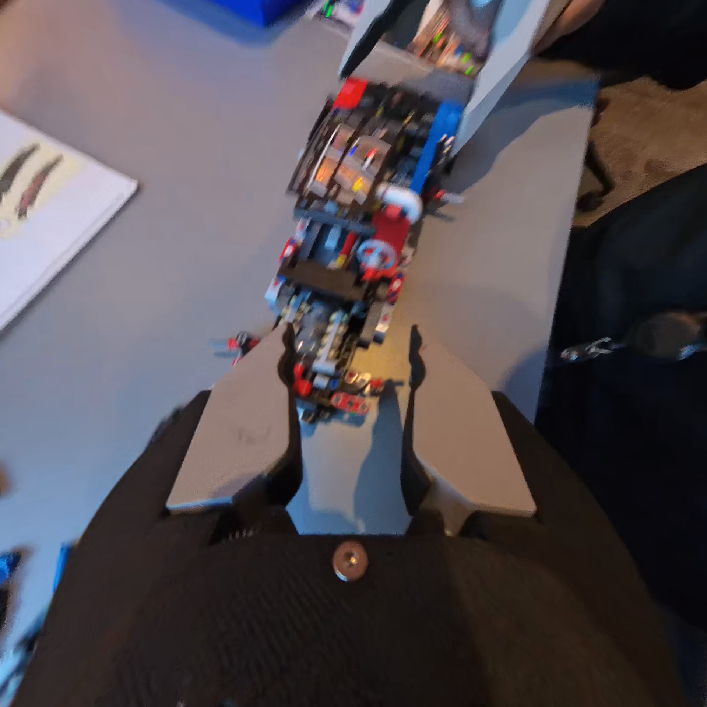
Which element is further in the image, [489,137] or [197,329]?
[489,137]

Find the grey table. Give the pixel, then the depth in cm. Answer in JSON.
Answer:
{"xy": [172, 267], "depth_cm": 22.7}

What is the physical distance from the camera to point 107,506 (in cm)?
6.1

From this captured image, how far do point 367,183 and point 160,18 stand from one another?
337 mm

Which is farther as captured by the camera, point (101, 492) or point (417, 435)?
point (101, 492)

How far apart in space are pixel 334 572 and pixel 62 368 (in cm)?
25.1

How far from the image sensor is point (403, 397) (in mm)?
207

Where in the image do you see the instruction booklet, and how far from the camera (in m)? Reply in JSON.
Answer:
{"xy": [49, 214], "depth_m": 0.232}

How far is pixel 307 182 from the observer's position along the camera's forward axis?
0.171 m

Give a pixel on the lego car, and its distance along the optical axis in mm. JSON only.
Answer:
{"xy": [352, 229], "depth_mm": 169}

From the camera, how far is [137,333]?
21.2cm

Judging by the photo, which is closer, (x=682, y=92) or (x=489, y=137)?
(x=489, y=137)

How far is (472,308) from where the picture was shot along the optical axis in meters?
0.227

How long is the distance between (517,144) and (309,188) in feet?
0.736

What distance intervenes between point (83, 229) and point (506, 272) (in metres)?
0.333

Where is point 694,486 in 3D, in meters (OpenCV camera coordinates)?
(0.164, 0.064, 0.143)

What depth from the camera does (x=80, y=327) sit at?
0.211 metres

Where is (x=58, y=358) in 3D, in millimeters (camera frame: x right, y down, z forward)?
(-203, 4, 205)

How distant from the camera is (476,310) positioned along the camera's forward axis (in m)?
0.226

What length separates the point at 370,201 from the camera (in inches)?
6.66
